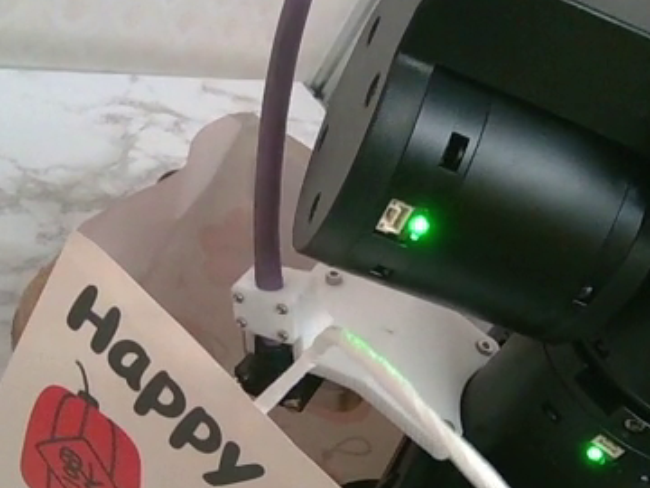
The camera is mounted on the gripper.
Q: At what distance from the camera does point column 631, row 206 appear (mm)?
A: ~126 mm
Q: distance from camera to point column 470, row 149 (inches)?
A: ~4.7 in
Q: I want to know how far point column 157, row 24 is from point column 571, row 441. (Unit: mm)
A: ~672 mm
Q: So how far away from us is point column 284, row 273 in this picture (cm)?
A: ~21.1 cm
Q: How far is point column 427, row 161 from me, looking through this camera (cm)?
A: ~12.0 cm
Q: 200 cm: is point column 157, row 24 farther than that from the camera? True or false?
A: false
